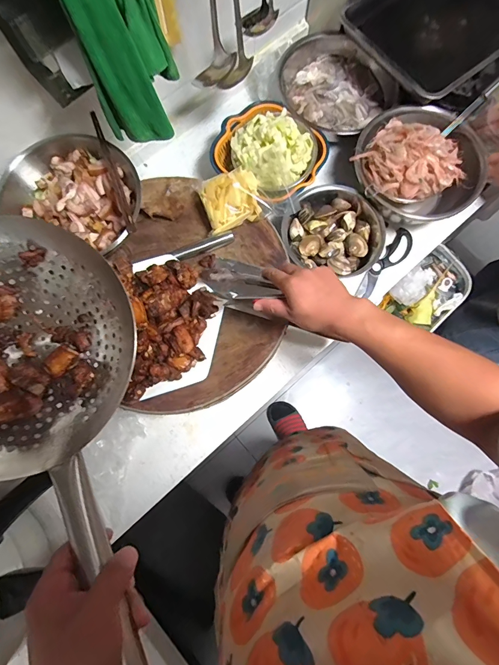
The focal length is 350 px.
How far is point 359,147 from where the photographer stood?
2.290ft

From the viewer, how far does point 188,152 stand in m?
0.834

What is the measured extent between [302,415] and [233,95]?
1172 millimetres

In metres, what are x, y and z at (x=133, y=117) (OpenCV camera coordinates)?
(-0.168, -0.313, 0.514)

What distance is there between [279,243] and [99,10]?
1.352ft

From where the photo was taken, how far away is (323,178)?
80.7 cm

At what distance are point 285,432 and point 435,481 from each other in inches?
24.88

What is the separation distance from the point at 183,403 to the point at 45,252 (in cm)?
33.2

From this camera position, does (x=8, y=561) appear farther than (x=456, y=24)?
No

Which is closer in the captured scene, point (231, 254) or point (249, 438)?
point (231, 254)

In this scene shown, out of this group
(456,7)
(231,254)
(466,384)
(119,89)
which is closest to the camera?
(466,384)

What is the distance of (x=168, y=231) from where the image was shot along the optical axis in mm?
695

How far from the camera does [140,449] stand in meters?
0.685

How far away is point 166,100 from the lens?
754 millimetres

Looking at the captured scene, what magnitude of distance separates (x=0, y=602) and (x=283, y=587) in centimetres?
37.9

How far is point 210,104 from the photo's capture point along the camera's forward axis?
2.672 ft

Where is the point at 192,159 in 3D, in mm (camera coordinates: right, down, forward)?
(-137, -412, 842)

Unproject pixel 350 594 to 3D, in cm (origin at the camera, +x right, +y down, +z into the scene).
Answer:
(8.0, 20.7, 28.0)

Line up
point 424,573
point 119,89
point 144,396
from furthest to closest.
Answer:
1. point 144,396
2. point 119,89
3. point 424,573

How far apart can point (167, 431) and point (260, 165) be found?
551mm

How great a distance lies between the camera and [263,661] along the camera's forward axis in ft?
0.950

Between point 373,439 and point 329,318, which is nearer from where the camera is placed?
point 329,318

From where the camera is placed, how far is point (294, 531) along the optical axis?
371 mm
